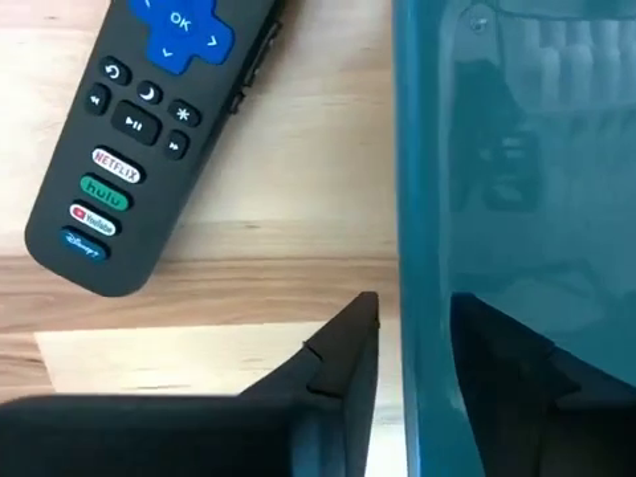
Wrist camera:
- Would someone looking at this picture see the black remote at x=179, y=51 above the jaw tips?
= yes
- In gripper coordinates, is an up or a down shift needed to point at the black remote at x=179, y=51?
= up
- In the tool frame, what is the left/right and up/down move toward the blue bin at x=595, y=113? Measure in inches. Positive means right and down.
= [2.4, -1.9]
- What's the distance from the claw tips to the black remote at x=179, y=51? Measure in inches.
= 3.7
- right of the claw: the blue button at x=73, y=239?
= no
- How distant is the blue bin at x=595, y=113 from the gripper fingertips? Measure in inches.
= 3.6
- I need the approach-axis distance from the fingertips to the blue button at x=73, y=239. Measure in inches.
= 1.3
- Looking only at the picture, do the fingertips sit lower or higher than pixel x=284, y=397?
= higher
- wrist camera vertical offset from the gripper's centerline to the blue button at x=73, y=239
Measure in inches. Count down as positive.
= -0.4
